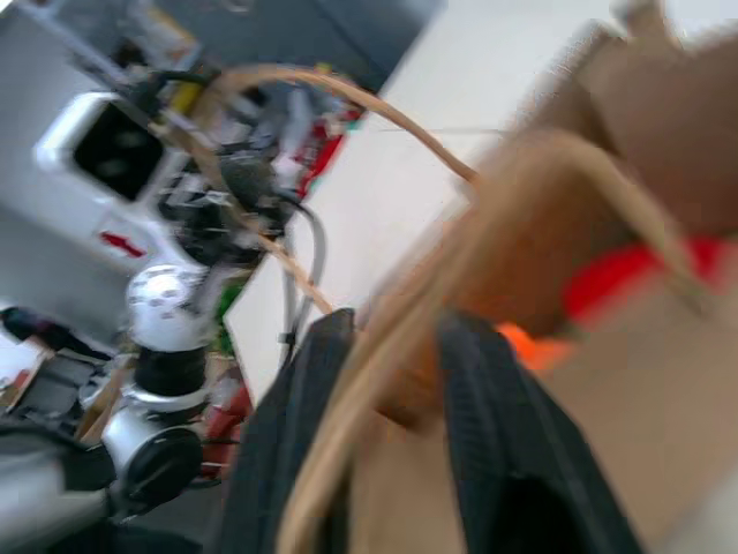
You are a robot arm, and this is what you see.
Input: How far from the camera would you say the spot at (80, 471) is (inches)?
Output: The depth is 13.0 inches.
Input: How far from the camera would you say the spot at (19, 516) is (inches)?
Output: The depth is 11.7 inches.
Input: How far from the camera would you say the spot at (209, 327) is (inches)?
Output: The depth is 13.4 inches.
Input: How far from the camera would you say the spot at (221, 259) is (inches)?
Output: The depth is 10.7 inches.
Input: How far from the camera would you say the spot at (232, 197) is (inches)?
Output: The depth is 9.8 inches.
